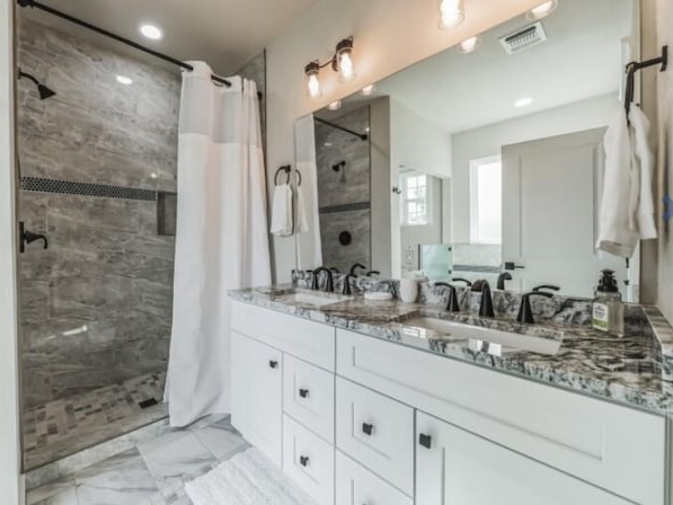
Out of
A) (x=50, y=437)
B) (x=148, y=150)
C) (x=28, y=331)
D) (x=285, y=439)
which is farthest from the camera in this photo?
(x=148, y=150)

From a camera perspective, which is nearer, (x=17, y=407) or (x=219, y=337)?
(x=17, y=407)

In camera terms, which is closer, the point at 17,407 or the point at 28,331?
the point at 17,407

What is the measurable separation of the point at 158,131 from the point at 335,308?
2470 millimetres

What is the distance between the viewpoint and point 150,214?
2772 mm

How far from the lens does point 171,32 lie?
222 centimetres

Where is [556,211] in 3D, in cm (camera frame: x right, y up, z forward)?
(83, 15, 122)

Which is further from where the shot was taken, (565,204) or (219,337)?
(219,337)

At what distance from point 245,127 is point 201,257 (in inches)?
40.0

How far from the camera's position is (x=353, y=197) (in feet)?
6.32

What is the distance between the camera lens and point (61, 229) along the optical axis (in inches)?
91.4

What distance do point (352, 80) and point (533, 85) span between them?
98 centimetres

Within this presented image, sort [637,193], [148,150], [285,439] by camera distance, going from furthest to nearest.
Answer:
1. [148,150]
2. [285,439]
3. [637,193]

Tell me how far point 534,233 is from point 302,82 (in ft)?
5.76

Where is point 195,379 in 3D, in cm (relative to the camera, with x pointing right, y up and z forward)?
(-97, -87, 214)

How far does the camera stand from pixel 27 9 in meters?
2.03

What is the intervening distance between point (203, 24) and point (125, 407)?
273 cm

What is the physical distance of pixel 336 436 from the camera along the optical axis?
126 cm

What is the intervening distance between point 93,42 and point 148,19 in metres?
0.68

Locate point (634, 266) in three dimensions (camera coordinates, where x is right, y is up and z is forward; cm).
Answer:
(101, -5, 111)

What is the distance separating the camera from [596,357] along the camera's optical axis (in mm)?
812

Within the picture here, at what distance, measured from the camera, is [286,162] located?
2.35 meters

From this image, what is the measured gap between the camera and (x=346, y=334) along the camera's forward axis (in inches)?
48.3
